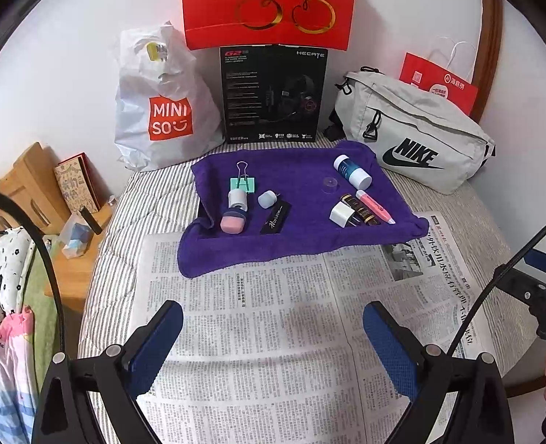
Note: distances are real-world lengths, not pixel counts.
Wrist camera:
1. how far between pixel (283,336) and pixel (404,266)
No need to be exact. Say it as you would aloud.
Twenty-one centimetres
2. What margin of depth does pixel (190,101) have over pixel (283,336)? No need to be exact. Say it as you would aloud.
Ten centimetres
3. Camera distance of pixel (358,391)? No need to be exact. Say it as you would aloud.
Eighteen centimetres
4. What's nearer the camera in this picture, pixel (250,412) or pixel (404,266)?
Pixel (250,412)
